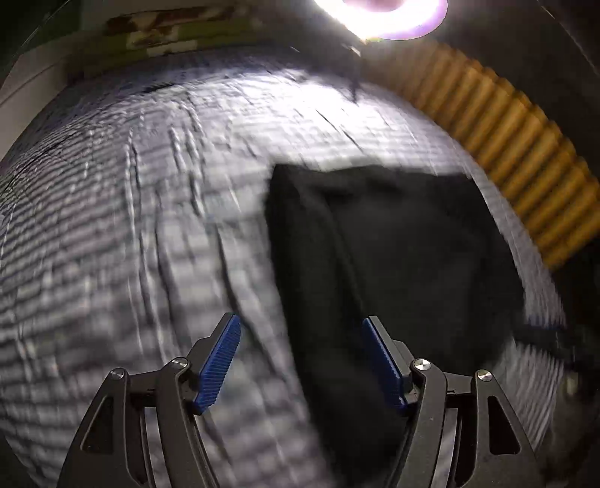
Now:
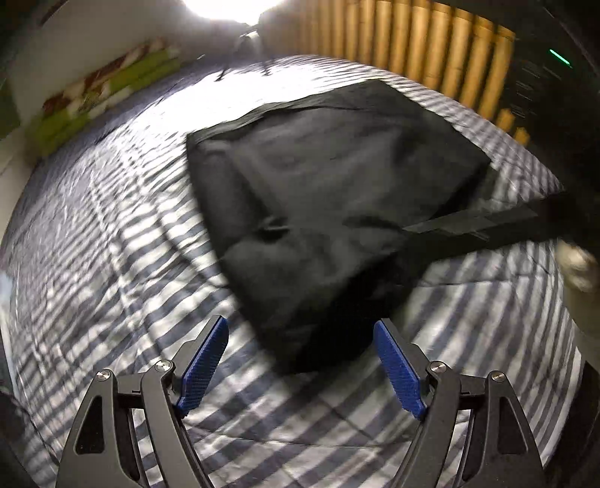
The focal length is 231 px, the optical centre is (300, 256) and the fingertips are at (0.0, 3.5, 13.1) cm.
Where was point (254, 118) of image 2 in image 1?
[359, 182]
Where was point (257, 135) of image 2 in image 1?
[360, 211]
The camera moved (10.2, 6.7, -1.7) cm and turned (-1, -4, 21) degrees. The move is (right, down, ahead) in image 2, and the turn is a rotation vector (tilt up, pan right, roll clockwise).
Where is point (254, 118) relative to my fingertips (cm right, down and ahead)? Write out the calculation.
Match in image 1: (359, 182)
Lens distortion: too large to triangulate
Depth ≈ 24.7 cm
Right of the camera ≈ -5.8 cm
Down from the camera ≈ -17.3 cm
Offset = (right, down, depth) - fingertips = (-5.8, -17.3, 24.7) - (0.0, 3.5, 13.1) = (-5.8, -20.8, 11.6) cm
Between the fingers? no
